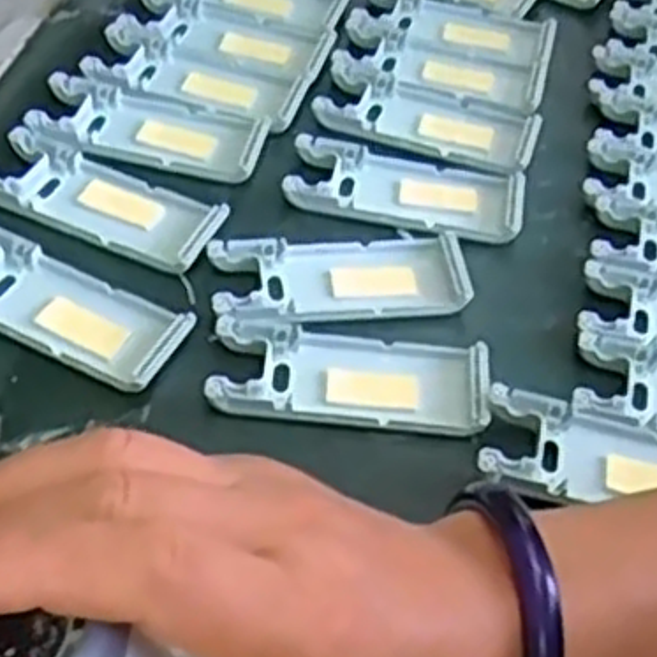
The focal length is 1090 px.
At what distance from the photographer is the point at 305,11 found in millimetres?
570

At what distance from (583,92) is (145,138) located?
0.724ft

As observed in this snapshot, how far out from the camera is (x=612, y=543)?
0.985 ft

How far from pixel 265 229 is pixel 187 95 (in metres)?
0.090

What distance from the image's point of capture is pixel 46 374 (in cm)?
41.2

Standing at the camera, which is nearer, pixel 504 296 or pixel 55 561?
pixel 55 561

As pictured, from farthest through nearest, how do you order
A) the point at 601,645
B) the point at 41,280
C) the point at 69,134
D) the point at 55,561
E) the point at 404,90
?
the point at 404,90, the point at 69,134, the point at 41,280, the point at 601,645, the point at 55,561

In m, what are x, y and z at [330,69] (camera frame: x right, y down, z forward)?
(0.001, -0.128, 0.536)

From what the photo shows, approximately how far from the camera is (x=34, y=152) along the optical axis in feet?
1.582

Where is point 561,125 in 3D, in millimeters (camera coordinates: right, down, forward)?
(114, -99, 531)

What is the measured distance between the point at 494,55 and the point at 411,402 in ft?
0.762

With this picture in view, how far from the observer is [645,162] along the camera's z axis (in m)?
0.511

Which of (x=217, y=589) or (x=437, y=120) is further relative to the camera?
(x=437, y=120)

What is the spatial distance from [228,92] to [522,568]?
0.318m

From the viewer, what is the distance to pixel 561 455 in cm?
40.1

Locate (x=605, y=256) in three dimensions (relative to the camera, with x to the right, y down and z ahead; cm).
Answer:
(11.8, -3.1, 46.1)

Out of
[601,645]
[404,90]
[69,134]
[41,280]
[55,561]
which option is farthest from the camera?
[404,90]

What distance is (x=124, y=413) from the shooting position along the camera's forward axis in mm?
408

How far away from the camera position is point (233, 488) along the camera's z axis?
0.811 ft

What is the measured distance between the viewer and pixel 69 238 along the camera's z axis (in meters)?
0.455

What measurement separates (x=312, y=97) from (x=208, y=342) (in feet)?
0.518

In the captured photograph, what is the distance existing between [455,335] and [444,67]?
17.3 centimetres

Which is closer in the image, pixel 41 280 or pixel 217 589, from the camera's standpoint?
pixel 217 589
